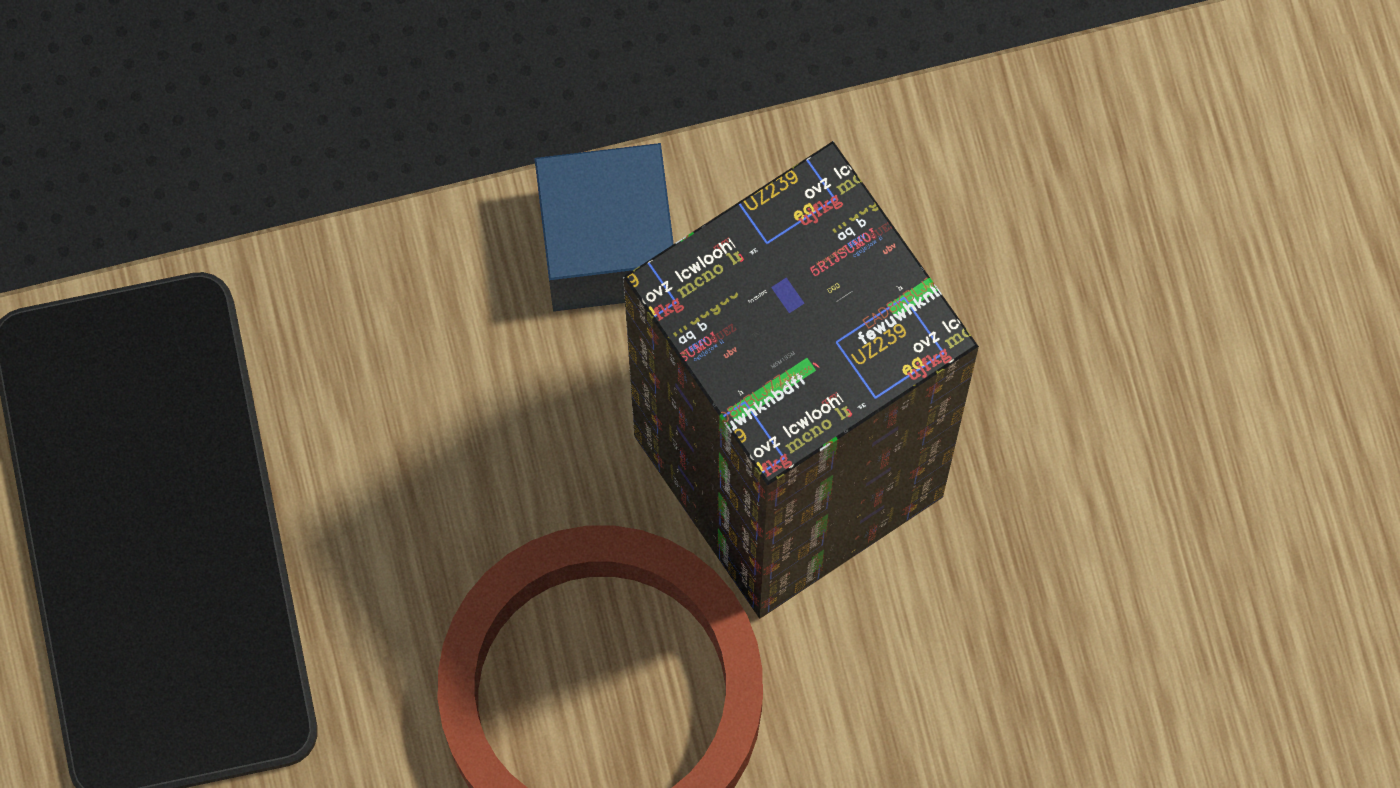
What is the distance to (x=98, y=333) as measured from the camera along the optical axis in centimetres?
141.7

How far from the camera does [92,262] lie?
2.155 metres

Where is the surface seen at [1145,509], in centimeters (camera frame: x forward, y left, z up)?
(141.2, -13.8, -3.6)

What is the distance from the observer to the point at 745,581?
4.527 feet

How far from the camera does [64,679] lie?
139.2cm

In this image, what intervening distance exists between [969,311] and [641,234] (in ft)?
0.362

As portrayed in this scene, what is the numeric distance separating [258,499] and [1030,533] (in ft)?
0.782

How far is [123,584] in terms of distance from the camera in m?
1.398

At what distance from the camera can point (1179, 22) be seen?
1.449 m

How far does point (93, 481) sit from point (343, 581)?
0.083m

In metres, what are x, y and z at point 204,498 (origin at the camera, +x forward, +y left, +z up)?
(1.405, 0.153, -0.032)

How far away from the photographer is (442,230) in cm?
143.3

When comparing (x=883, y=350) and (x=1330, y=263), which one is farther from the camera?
(x=1330, y=263)

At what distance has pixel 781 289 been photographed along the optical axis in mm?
1228

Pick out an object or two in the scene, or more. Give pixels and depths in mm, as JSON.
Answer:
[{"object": "block", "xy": [601, 220], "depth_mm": 1393}]

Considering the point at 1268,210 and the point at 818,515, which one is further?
the point at 1268,210

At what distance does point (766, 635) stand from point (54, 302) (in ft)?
0.803

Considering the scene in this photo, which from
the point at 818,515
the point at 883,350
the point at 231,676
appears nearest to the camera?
the point at 883,350
